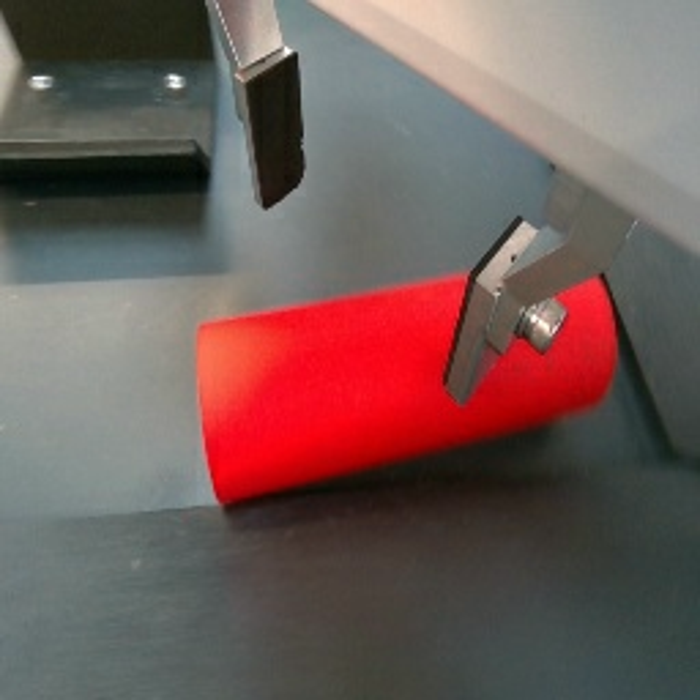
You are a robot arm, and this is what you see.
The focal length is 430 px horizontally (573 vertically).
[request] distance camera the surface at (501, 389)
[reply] About 6.0 inches.
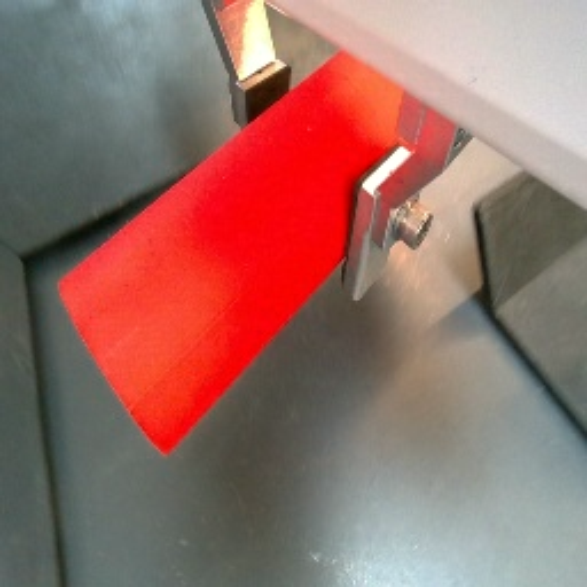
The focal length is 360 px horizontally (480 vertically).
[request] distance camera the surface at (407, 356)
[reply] About 6.8 inches.
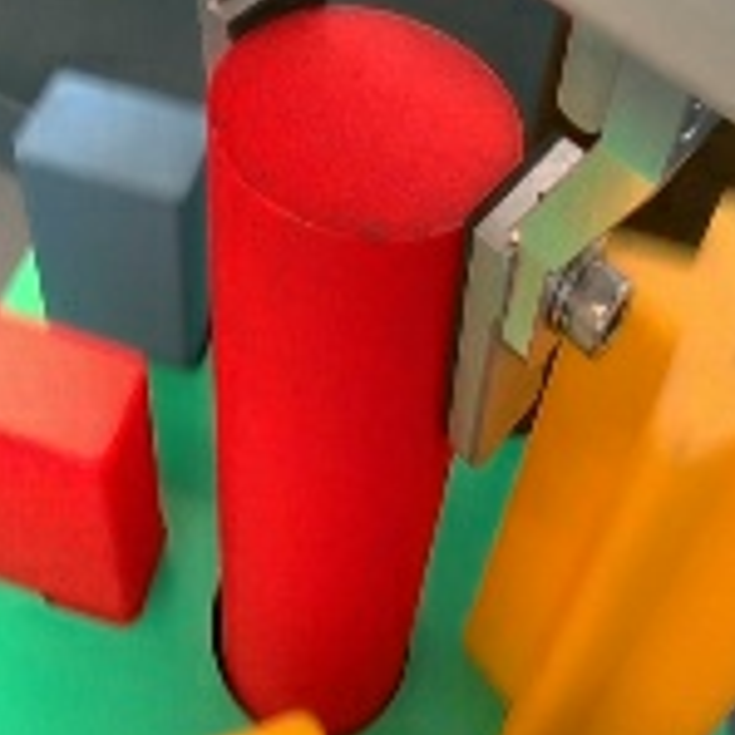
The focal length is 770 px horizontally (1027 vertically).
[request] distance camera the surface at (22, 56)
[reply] About 15.0 inches.
